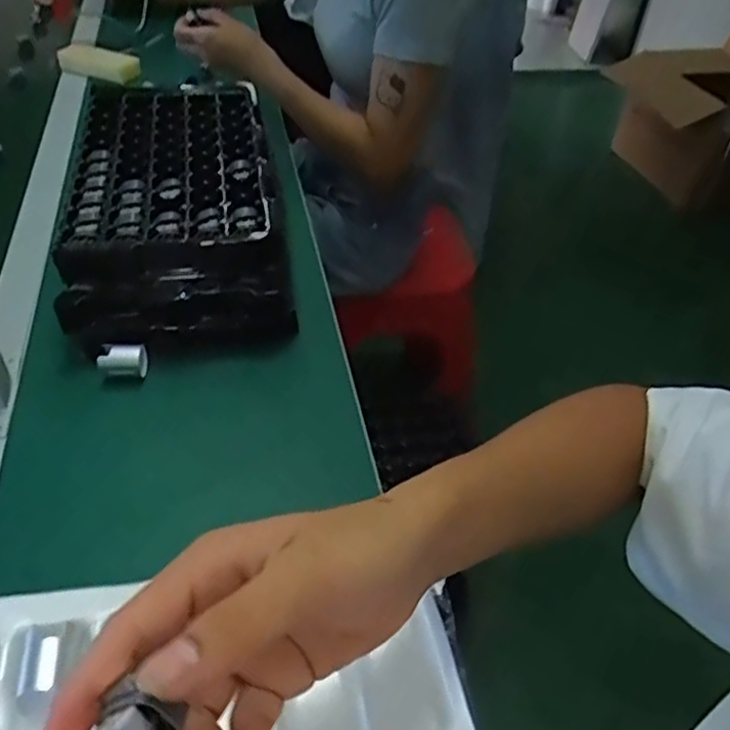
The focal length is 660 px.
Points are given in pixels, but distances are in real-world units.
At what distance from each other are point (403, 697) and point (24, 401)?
0.413 m

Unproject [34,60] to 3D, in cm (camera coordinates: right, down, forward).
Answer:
(-62.6, -57.6, 125.6)

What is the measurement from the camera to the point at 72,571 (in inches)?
20.24

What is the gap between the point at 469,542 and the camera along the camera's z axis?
1.066 feet

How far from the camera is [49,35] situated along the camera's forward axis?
4.206 feet

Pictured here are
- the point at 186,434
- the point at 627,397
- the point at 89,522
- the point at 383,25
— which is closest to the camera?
the point at 627,397

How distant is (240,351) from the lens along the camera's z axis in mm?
646

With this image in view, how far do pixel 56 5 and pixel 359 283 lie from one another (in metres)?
0.702

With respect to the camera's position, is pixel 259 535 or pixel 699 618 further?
pixel 699 618

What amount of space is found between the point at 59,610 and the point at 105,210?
1.424 ft

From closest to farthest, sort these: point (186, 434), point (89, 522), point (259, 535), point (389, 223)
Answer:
point (259, 535), point (89, 522), point (186, 434), point (389, 223)

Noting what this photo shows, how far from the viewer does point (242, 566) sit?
9.85 inches

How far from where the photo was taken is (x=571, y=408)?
409 mm

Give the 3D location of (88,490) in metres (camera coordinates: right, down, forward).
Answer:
(-0.232, 0.105, 0.556)

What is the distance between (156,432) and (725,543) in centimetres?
46.3

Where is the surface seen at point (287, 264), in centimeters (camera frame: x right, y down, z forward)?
(-8.2, -10.6, 70.2)

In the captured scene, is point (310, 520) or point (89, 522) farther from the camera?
point (89, 522)

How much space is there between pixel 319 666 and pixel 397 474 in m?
0.730

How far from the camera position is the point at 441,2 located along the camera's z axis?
0.936 meters

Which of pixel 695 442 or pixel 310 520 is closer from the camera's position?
pixel 310 520

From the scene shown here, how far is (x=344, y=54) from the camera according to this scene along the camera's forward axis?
3.269ft

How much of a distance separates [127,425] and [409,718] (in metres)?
0.373

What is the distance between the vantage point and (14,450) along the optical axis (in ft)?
1.769
